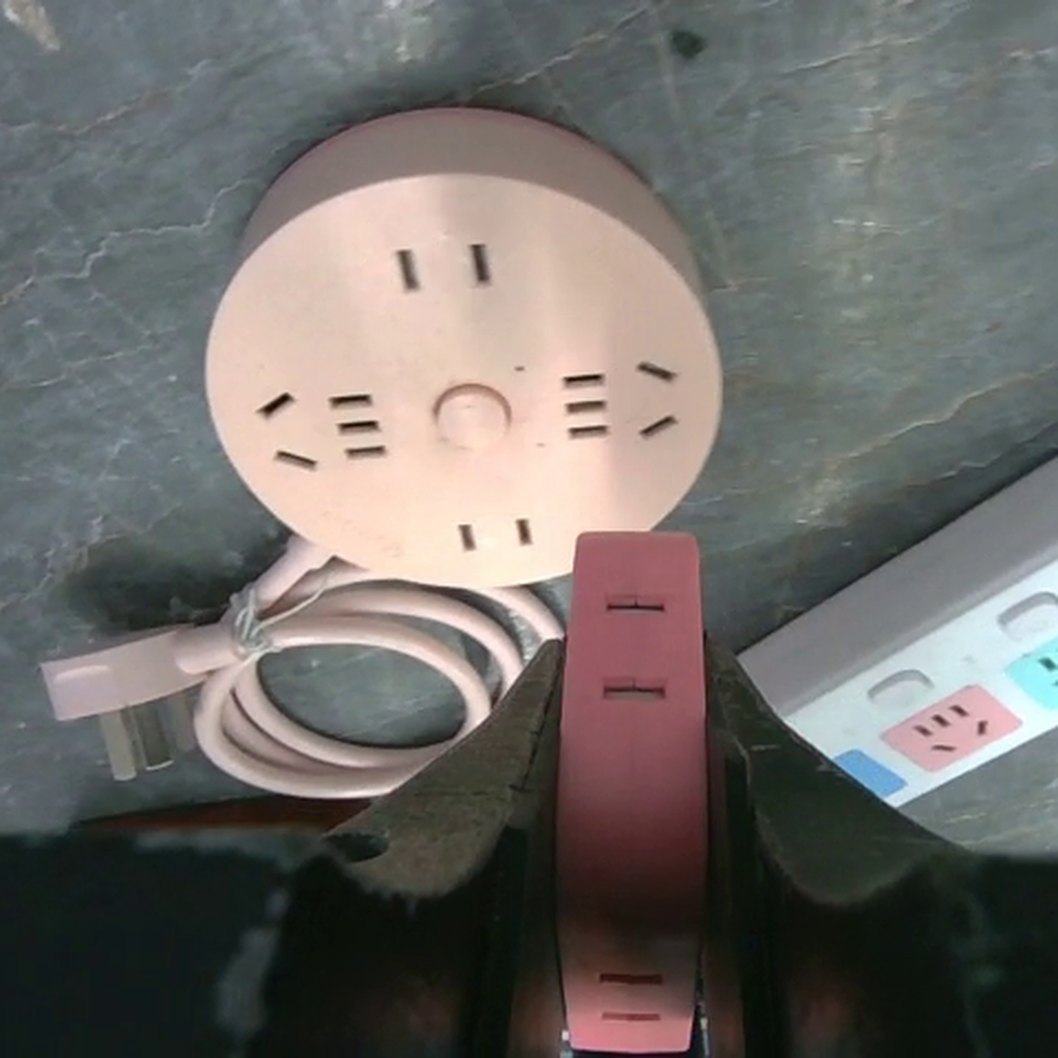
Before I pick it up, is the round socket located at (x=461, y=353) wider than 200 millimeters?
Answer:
no
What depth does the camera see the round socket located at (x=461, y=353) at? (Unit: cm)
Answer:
18.0
